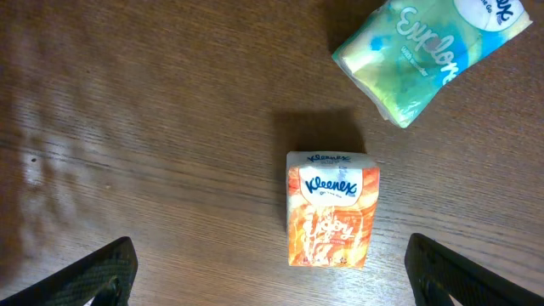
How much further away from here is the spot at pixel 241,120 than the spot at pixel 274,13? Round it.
about 2 cm
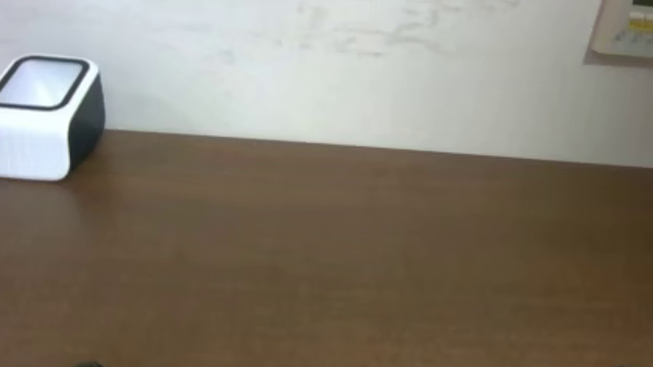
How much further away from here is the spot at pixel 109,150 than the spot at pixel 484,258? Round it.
about 14 cm
